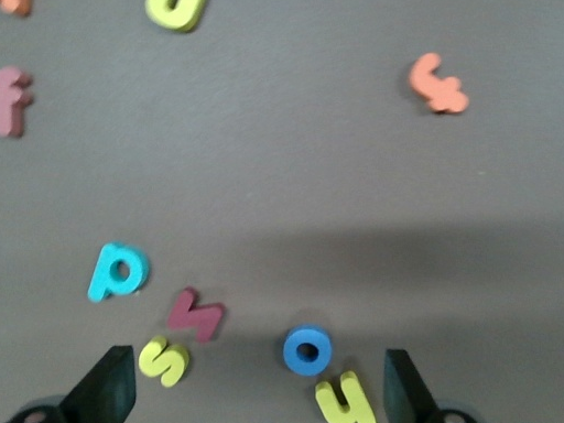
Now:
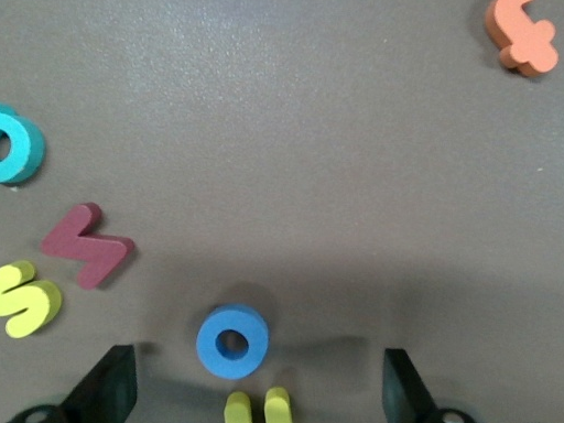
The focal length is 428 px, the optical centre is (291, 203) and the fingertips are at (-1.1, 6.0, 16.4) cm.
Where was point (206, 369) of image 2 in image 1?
[295, 373]
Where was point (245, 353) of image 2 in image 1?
[317, 355]
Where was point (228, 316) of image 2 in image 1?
[299, 335]
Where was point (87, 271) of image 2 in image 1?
[201, 331]
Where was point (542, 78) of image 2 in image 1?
[461, 116]
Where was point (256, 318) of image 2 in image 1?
[317, 331]
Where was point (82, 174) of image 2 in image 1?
[176, 271]
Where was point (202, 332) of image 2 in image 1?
[285, 349]
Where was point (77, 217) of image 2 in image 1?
[185, 299]
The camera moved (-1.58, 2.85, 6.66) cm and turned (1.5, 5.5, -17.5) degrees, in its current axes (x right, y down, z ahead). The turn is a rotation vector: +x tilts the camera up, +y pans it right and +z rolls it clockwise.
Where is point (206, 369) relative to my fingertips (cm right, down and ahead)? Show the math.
Same point in image 1: (295, 373)
Lens distortion: small
Corrected for the turn = (295, 373) rotated by (-1.5, -5.5, 17.5) degrees = (200, 375)
Disparity in x = 200 - 206 = -6 px, too small to triangulate
Estimated depth ~ 15.7 cm
Right of the camera = (x - centre x) * depth / focal length = (206 - 291) * 15.7 / 428 = -3.1 cm
Down from the camera = (y - centre y) * depth / focal length = (369 - 203) * 15.7 / 428 = 6.1 cm
From the fingertips = (right, down, depth) - fingertips = (-3.1, 6.1, 15.7) - (-1.1, 6.0, 16.4) = (-2.0, 0.1, -0.7) cm
Between the fingers? maybe
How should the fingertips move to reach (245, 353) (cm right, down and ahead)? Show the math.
Same point in image 1: (317, 355)
Lens distortion: small
Corrected for the turn = (317, 355) rotated by (-1.5, -5.5, 17.5) degrees = (227, 363)
Disparity in x = 227 - 245 = -18 px
Pixels from centre = 227 - 291 = -64 px
Depth = (focal length * move right - pixels from centre * move ahead) / disparity = (428 * (-1.58) - (-64) * 6.66) / (-18) = (-676.24 - (-426.24)) / (-18) = -250 / (-18) = 13.9 cm
Right of the camera = (x - centre x) * depth / focal length = (245 - 291) * 13.9 / 428 = -1.5 cm
Down from the camera = (y - centre y) * depth / focal length = (353 - 203) * 13.9 / 428 = 4.9 cm
From the fingertips = (right, down, depth) - fingertips = (-1.5, 4.9, 13.9) - (-1.1, 6.0, 16.4) = (-0.4, -1.1, -2.5) cm
Between the fingers? maybe
